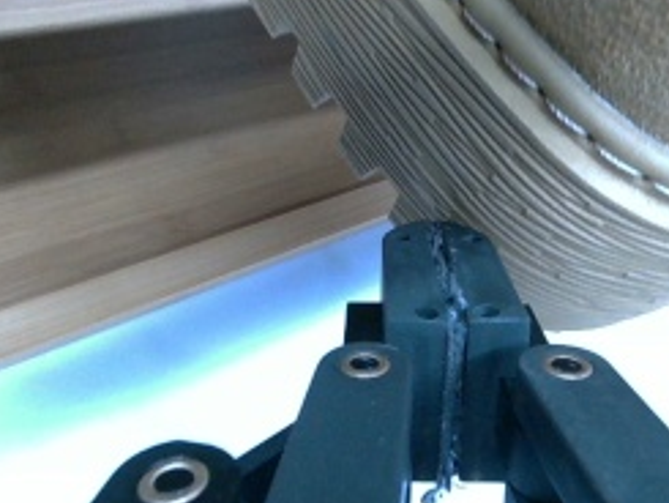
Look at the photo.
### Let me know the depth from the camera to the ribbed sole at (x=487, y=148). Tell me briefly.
Depth: 4.2 inches.

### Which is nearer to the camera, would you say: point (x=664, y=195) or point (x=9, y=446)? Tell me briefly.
Point (x=664, y=195), by the look of it.

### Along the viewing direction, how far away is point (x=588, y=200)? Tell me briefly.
Around 3.9 inches.

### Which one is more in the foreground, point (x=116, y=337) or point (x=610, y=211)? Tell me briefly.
Going with point (x=610, y=211).

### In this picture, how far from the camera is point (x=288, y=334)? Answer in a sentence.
The depth is 11.3 inches.

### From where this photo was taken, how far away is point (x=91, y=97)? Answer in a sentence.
The depth is 12.5 inches.

